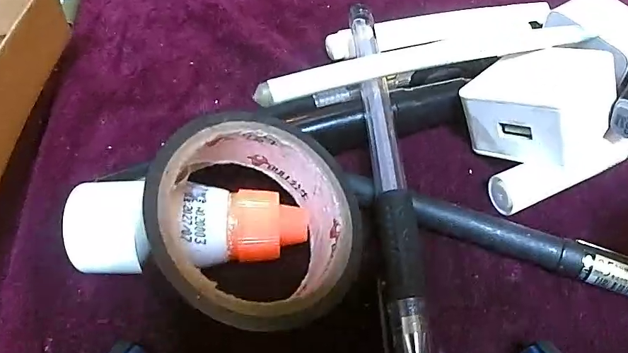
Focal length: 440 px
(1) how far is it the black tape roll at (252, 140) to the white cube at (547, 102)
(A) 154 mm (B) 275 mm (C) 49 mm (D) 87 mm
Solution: D
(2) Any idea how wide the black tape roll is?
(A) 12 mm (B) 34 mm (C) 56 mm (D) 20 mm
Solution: C
